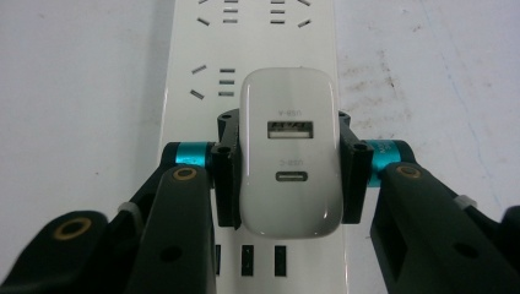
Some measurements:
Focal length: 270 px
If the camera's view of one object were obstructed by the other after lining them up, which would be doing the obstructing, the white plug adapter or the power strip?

The white plug adapter

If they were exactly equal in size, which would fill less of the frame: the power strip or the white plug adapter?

The power strip

